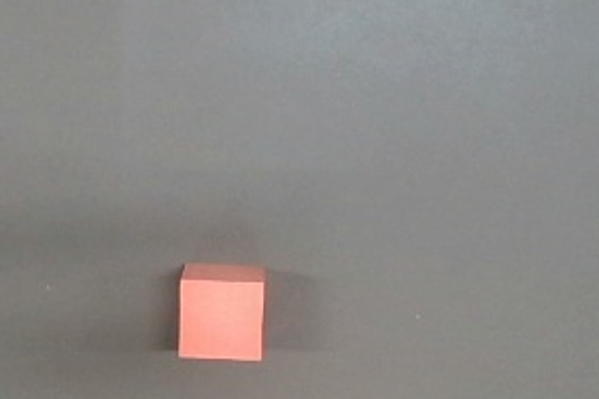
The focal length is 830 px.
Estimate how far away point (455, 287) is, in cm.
66.3
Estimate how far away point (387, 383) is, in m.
0.676
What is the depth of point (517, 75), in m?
0.636
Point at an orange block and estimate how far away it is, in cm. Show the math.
Location: (219, 296)
Edge pixels: (182, 310), (262, 313)
Size in the image = sqrt((262 - 182)^2 + (313 - 310)^2) = 80 px
Physical size ≈ 5.9 cm
Distance = focal length * physical size / size in the image = 830 * 5.9 / 80 = 61.2 cm
